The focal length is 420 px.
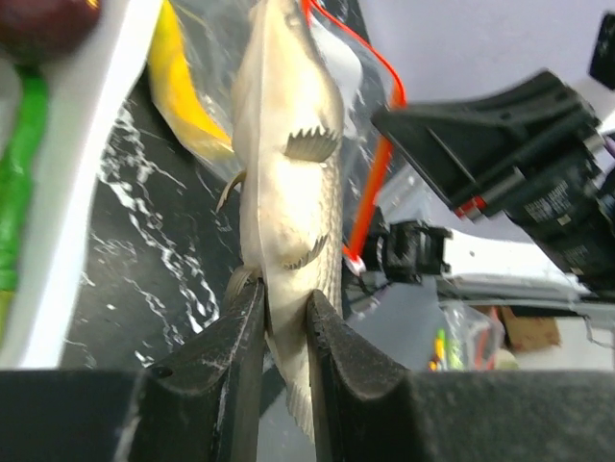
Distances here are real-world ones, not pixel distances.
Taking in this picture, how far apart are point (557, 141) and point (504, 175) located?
0.04m

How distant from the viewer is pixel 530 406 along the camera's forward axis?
32 mm

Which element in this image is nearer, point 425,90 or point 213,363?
point 213,363

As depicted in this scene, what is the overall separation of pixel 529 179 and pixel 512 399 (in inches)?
10.87

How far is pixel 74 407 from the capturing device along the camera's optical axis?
1.20 inches

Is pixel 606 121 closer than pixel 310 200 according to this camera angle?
No

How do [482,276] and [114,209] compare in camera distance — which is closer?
[114,209]

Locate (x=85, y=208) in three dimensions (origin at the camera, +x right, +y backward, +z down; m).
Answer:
(-0.121, -0.221, -0.012)

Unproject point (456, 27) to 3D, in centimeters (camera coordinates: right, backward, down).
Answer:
(23.9, -67.3, -32.5)

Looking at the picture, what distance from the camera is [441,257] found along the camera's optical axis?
1.818ft

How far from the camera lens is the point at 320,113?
5.56 inches

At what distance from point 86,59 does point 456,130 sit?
0.24m

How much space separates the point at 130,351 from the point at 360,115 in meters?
0.51

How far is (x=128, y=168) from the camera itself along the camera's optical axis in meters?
0.39

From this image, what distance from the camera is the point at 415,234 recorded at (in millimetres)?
558

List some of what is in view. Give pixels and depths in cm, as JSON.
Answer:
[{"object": "fish", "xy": [289, 183], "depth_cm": 13.6}]

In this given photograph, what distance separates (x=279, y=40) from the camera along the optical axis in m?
0.14

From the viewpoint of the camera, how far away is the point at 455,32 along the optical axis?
26.69 inches
